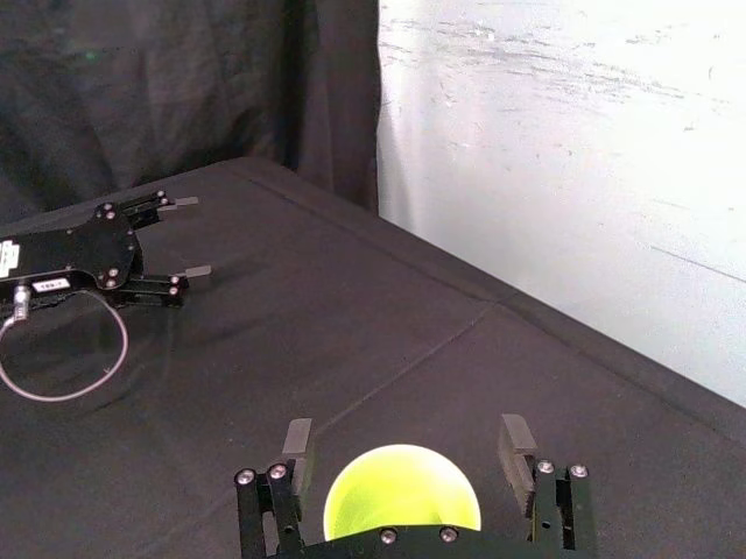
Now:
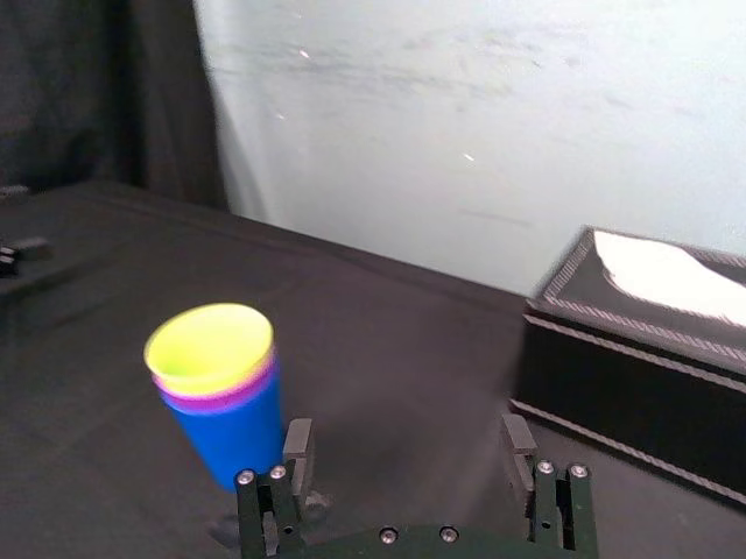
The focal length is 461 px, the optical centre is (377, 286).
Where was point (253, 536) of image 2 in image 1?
on the gripper
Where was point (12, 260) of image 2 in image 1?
[177, 290]
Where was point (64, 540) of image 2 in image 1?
out of view
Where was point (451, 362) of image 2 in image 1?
[667, 512]
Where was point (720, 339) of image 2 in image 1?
out of view
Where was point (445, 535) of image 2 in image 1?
on the gripper
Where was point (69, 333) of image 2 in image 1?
[220, 351]
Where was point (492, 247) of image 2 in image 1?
[687, 298]
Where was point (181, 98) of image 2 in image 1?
[347, 77]
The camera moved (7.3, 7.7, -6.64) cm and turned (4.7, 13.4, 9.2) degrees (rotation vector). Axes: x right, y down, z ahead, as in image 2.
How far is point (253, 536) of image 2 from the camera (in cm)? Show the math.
Match in image 1: it moves with the camera, so can't triangulate
Estimated depth ≈ 13.7 cm
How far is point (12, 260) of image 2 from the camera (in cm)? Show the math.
Match in image 1: (177, 290)
Lens distortion: small
With the camera's turn undone = (177, 290) rotated by (-4.7, -13.4, -9.2) degrees = (37, 378)
Shift in y = 378 - 260 = 118 px
Pixels from centre = 378 - 286 = 92 px
Depth = (focal length · move down - pixels from centre · move ahead) / shift = (461 · 7.7 - 92 · (-6.64)) / 118 = (3549.7 - (-610.88)) / 118 = 4160.58 / 118 = 35.3 cm
